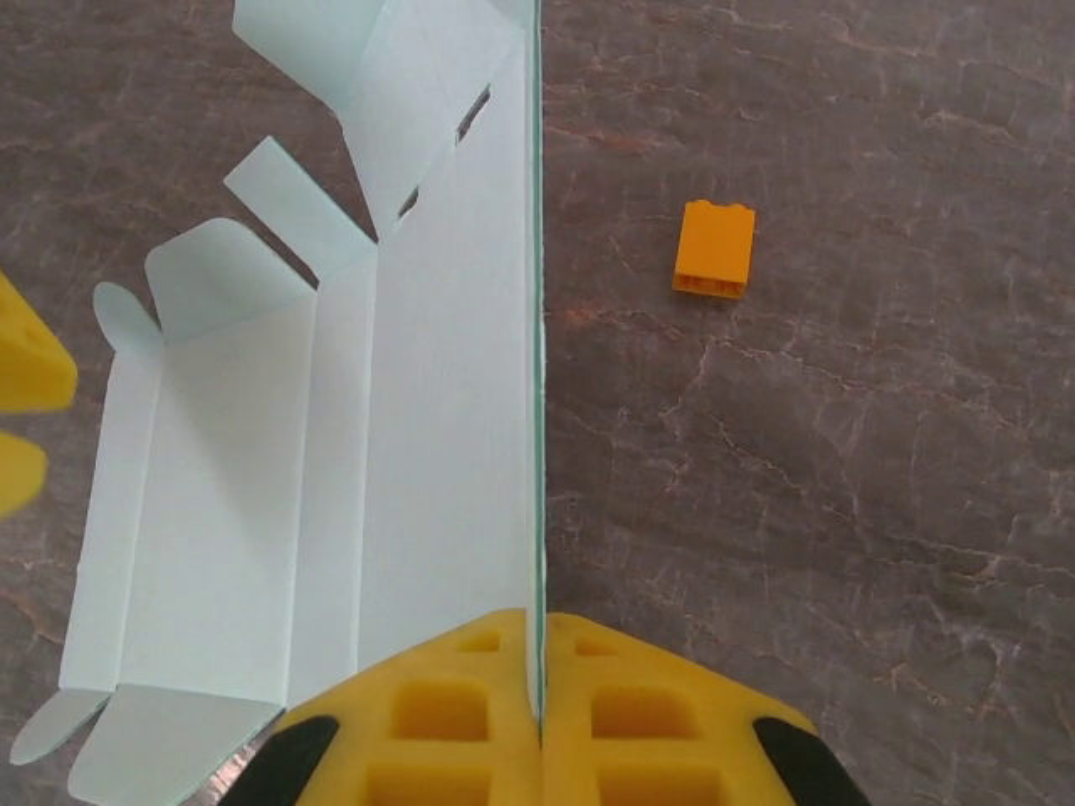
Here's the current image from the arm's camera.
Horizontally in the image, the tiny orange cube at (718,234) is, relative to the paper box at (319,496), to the right.
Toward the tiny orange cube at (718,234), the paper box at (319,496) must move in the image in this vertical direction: up.
